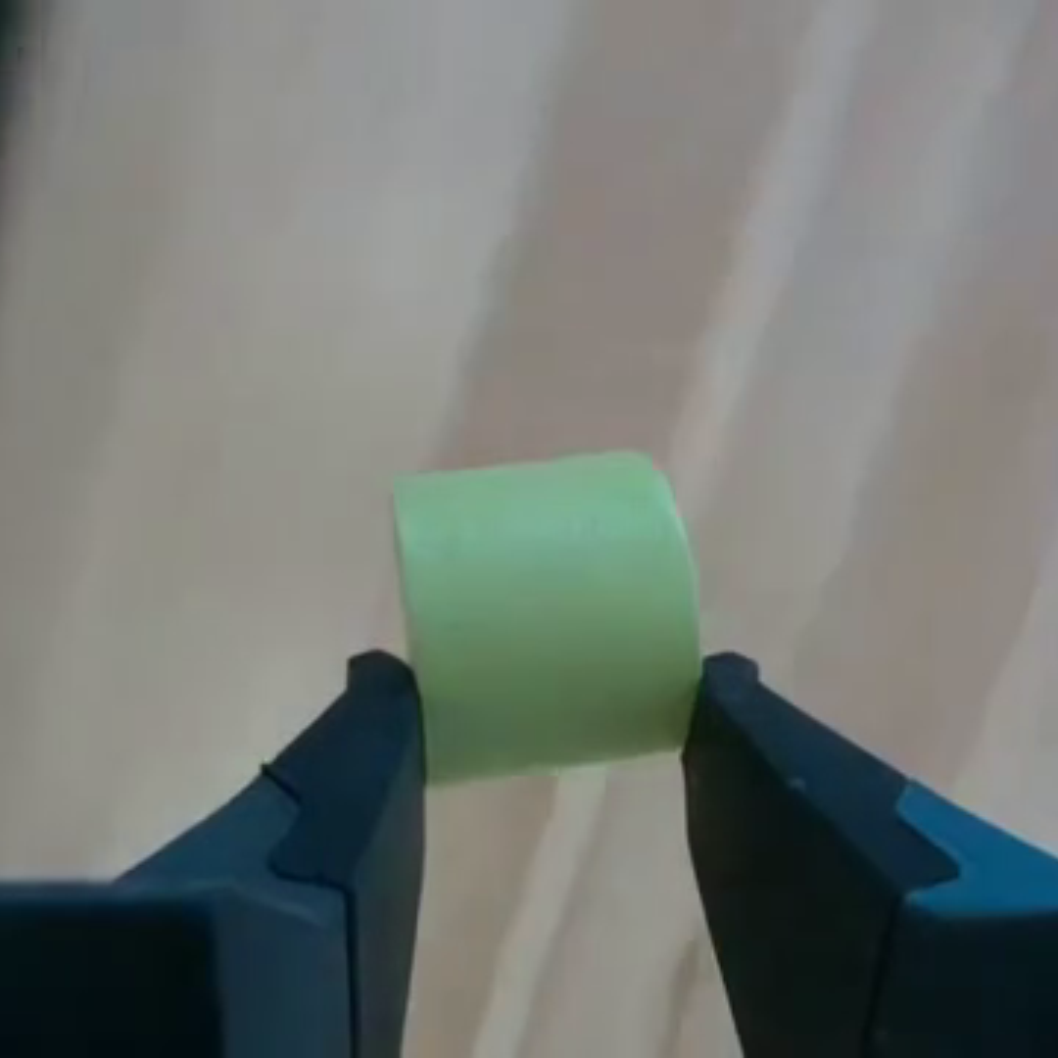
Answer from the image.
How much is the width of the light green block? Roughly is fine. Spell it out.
One inch.
